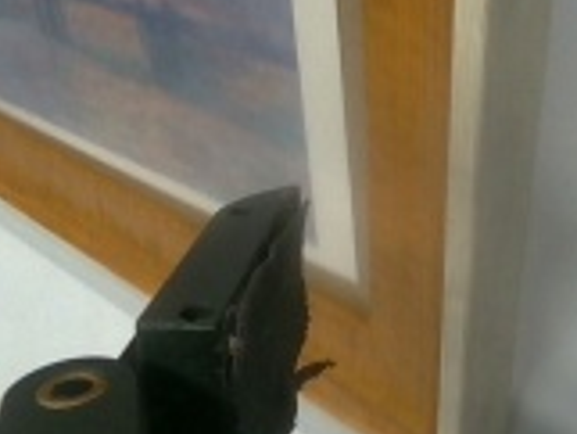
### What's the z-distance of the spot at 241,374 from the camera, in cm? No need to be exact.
7 cm from the camera.

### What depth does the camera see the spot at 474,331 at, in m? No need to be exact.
About 0.13 m from the camera.

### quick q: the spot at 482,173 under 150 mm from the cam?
Yes

